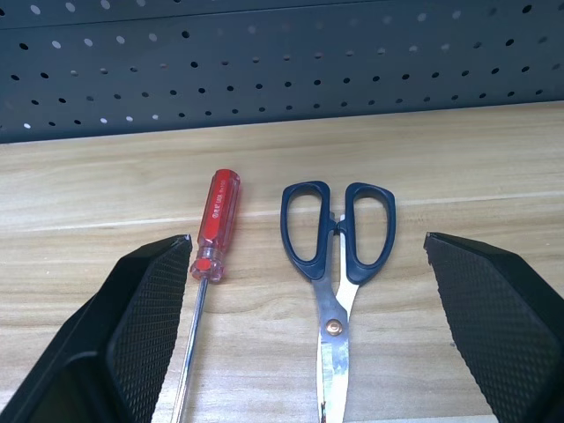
how far apart the red-handled screwdriver at (216,226) and the surface at (416,189)
Reply in plain English.
Answer: Looks like 153mm.
What distance is the red-handled screwdriver at (216,226) from the camera at? Reply in plain English.
Answer: About 237mm.
Not the pixel distance, the real one: how far is the surface at (403,111) from the scissors at (332,323)? Reply in plain English.
Answer: Close to 206mm.
In the actual world, the surface at (563,129) is how far from the surface at (63,72)? Reply in plain English.
Answer: Somewhere around 423mm.
